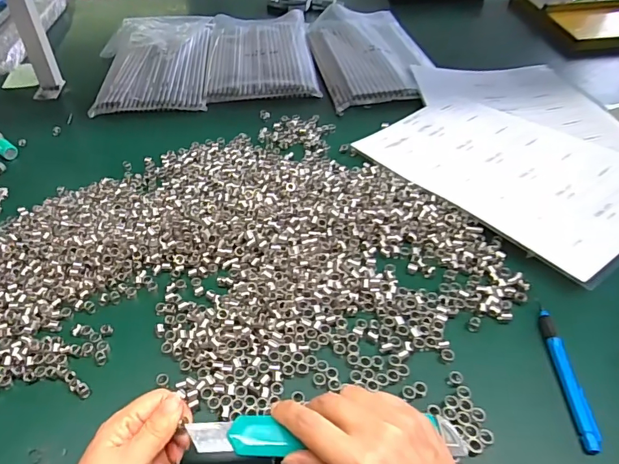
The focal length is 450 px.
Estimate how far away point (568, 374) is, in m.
0.35
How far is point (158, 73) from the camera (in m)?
0.79
